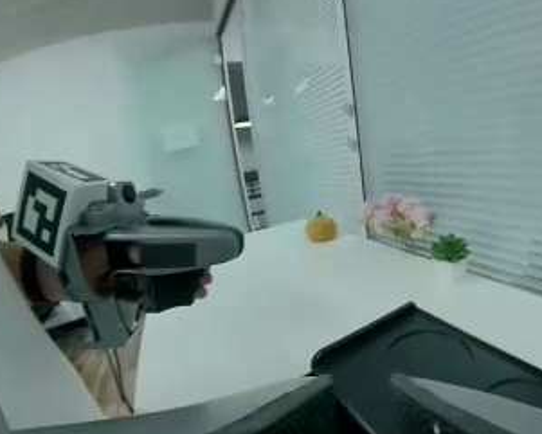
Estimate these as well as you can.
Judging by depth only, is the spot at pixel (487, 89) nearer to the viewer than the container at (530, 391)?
No.
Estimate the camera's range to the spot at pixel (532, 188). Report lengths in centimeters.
28.7 centimeters.
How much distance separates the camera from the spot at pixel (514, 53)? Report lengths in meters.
0.271 meters.
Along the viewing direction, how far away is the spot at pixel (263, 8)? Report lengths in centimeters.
124.8 centimeters.
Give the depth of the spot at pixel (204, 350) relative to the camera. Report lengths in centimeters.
40.6 centimeters.
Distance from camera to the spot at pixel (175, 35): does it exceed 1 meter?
Yes.
